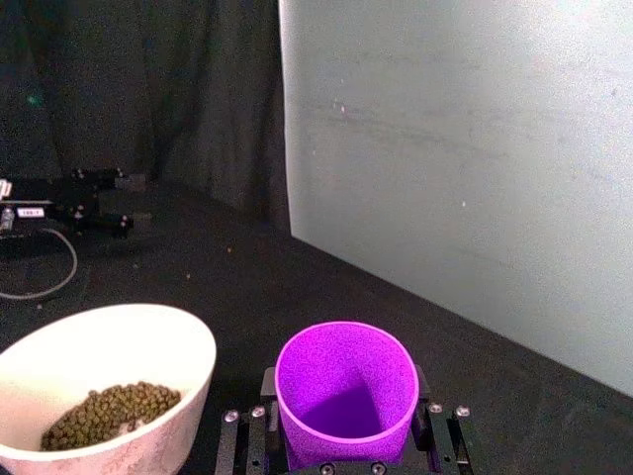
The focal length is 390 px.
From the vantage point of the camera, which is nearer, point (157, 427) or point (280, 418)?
point (280, 418)

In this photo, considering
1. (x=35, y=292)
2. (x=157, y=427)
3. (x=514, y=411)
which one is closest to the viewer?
(x=157, y=427)

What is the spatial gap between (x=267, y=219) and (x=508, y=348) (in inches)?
27.27

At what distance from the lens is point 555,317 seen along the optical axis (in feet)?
2.143

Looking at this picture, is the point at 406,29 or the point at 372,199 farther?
the point at 372,199

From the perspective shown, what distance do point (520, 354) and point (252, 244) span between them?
381 millimetres

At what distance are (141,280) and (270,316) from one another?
180 millimetres

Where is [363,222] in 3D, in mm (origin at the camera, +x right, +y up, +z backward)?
(111, 37, -913)

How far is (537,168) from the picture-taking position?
2.025 ft

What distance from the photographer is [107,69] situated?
77.7 cm

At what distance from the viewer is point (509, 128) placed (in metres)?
0.632

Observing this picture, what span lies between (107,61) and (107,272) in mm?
502

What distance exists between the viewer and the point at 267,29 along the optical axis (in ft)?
2.841

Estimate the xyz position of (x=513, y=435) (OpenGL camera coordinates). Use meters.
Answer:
(0.156, -0.156, -0.304)

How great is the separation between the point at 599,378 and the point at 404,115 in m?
0.568

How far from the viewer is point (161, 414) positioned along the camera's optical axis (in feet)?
0.925

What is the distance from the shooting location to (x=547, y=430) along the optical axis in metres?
0.309

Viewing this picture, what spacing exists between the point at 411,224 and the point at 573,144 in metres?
0.321

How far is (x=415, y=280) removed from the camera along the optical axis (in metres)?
0.844

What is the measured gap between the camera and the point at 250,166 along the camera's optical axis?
987 mm

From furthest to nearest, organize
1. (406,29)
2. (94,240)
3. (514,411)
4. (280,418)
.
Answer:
1. (406,29)
2. (94,240)
3. (514,411)
4. (280,418)

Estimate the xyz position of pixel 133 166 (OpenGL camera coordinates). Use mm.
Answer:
(-412, 161, -875)

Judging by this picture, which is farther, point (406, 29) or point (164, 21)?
point (164, 21)
